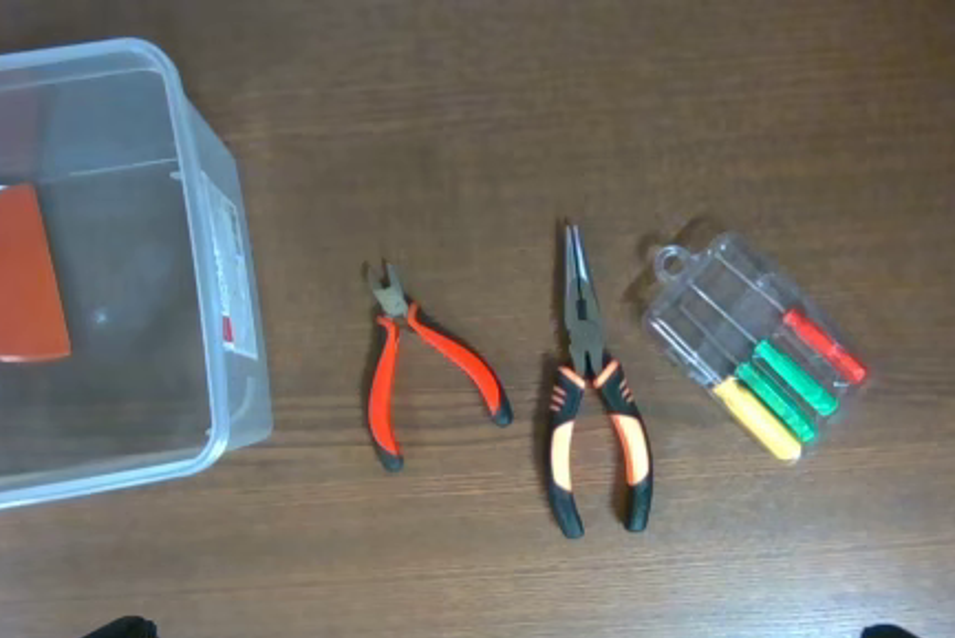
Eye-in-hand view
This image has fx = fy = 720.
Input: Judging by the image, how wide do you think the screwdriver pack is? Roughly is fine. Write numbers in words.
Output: Eight centimetres.
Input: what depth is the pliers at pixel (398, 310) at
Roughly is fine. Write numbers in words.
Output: Thirty-nine centimetres.
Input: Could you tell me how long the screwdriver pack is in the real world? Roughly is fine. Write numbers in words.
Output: Fourteen centimetres.
